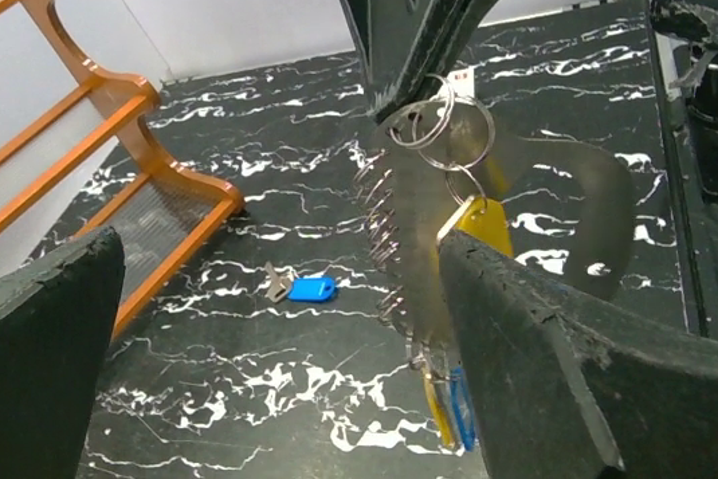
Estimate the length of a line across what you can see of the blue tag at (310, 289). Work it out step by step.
Real size ≈ 4.1 cm
Edge pixels: (291, 289), (336, 289)
Size in the image = 336 − 291 = 45 px
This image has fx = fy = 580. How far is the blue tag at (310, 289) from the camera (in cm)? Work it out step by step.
Depth = focal length × real size ÷ size in the image = 580 × 4.1 ÷ 45 = 52.8 cm
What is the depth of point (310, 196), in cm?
60.7
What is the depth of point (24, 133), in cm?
62.5
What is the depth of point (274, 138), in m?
0.721
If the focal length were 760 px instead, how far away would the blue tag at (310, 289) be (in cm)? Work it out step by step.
Depth = focal length × real size ÷ size in the image = 760 × 4.1 ÷ 45 = 69.2 cm
